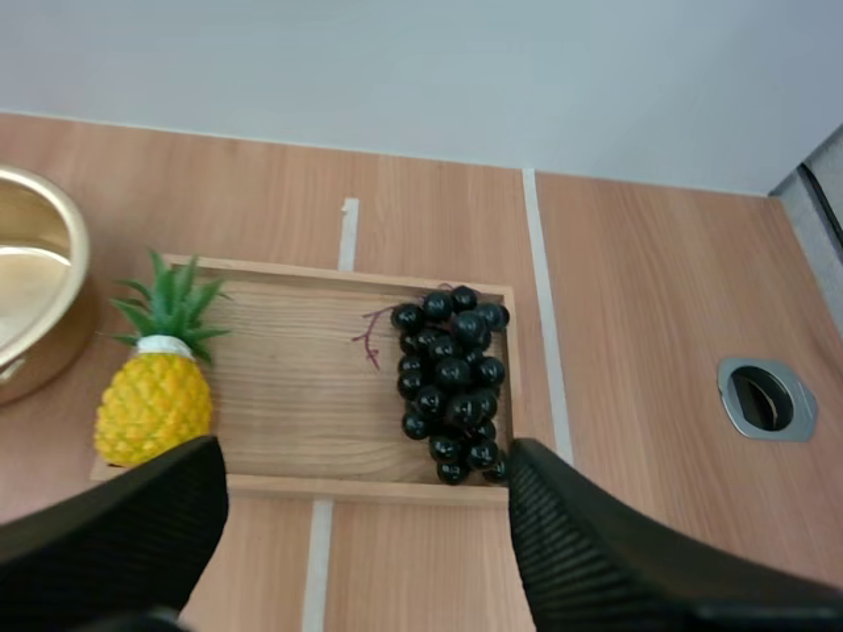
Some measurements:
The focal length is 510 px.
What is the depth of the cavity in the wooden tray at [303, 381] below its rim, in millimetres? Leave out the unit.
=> 16
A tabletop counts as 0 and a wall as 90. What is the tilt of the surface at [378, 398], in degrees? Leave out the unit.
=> 1
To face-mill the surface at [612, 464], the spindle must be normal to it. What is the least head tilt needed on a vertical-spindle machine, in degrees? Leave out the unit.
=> 0
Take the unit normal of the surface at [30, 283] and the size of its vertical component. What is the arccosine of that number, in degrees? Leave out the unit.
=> 11
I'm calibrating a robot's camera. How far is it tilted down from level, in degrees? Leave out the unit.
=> 60
